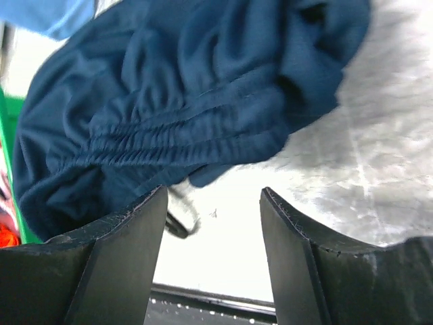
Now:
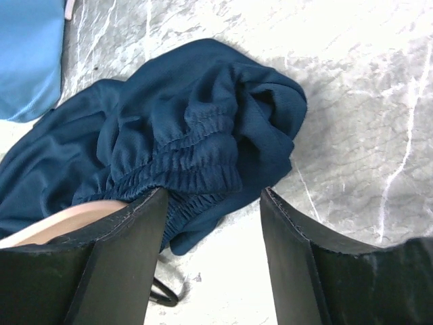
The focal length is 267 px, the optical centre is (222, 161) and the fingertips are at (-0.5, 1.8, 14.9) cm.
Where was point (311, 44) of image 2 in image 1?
out of view
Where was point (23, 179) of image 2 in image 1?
[52, 92]
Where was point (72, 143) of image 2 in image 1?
[98, 59]
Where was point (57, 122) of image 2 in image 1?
[88, 38]
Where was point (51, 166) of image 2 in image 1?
[76, 83]
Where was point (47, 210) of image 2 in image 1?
[67, 123]
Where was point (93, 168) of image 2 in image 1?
[117, 90]
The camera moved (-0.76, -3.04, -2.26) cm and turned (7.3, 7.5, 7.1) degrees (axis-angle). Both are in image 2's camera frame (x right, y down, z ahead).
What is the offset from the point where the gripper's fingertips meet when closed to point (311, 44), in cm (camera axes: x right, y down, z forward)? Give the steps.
In image 1: out of view, so can't triangulate
Estimated depth ≈ 20.0 cm
Right of the camera ≈ 6.8 cm
Down from the camera ≈ -8.9 cm
From the fingertips = (right, down, depth) - fingertips = (6.8, -8.9, 20.0) - (-0.5, 1.8, 14.9) = (7.3, -10.7, 5.1) cm
Between the fingers? no
